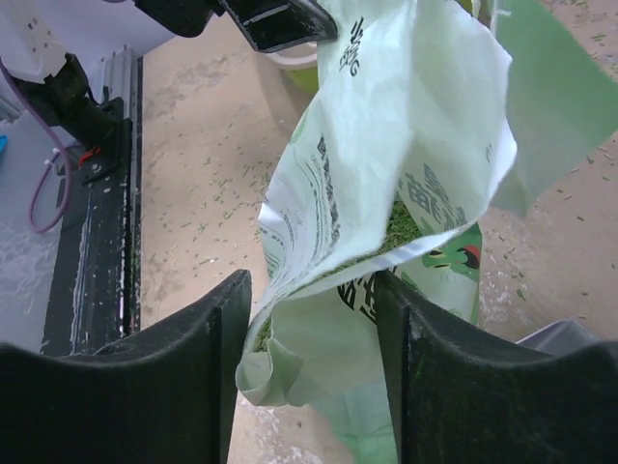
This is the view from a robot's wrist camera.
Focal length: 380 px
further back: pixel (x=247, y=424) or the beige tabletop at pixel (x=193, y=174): The beige tabletop at pixel (x=193, y=174).
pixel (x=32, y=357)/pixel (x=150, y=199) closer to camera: Pixel (x=32, y=357).
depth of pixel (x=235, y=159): 50.4cm.
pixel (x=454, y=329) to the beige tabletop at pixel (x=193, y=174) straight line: 48.6cm.
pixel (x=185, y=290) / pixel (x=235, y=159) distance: 18.7cm.
